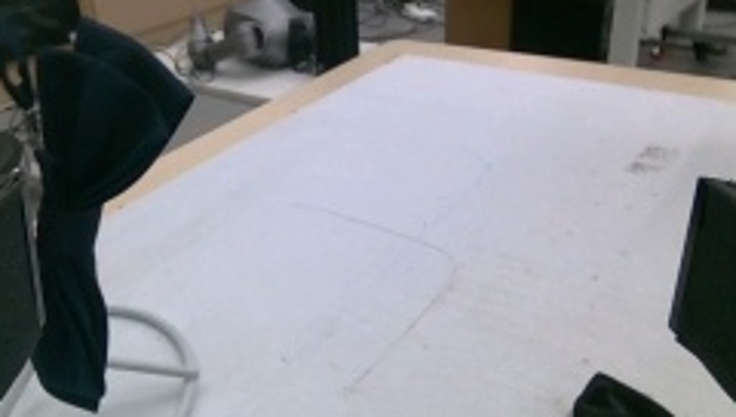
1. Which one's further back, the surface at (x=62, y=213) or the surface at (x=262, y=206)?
The surface at (x=262, y=206)
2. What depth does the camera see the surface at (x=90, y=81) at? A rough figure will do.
~17 centimeters
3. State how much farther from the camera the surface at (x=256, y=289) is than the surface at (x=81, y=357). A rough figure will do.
~18 centimeters
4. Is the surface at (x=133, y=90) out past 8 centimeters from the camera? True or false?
True
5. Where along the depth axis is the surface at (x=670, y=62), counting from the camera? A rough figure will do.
~245 centimeters
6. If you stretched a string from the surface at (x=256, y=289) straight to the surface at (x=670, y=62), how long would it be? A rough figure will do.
~242 centimeters
